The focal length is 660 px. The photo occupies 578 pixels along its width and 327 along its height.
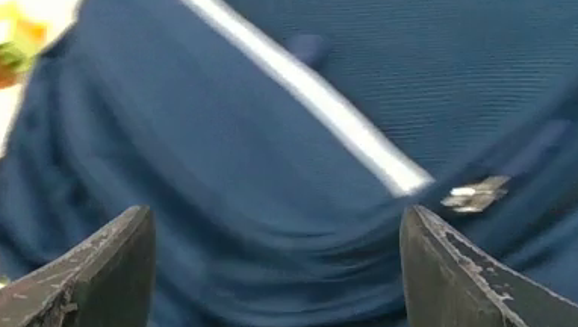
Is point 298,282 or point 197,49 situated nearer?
point 298,282

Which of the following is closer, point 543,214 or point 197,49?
point 543,214

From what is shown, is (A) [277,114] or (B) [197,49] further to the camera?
(B) [197,49]

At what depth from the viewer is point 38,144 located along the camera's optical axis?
12.01 inches

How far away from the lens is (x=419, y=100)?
233 millimetres

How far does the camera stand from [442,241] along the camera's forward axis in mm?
118

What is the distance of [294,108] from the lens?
236 millimetres

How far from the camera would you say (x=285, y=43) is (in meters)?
0.266

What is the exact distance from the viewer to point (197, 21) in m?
0.283

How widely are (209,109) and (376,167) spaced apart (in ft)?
0.247

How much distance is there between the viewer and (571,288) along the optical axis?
0.206m

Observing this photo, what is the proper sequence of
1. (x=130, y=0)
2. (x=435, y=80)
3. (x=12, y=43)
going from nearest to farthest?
(x=435, y=80) → (x=130, y=0) → (x=12, y=43)

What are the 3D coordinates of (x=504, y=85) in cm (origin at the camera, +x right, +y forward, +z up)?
(7.4, 22.3, 2.7)

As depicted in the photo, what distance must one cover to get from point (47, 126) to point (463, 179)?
0.200 metres

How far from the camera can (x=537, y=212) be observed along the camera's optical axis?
0.683 feet

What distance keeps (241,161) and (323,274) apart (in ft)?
0.169

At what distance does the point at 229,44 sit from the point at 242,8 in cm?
2.8

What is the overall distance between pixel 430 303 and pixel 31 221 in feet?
0.710

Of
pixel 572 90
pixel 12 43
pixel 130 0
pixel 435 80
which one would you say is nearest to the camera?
pixel 572 90

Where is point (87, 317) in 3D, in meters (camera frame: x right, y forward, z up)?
(-0.030, 0.097, -0.022)

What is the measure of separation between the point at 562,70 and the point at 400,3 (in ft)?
0.235

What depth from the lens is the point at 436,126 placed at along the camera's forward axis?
8.87 inches

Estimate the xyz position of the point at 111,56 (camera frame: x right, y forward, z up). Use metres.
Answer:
(-0.080, 0.295, 0.048)
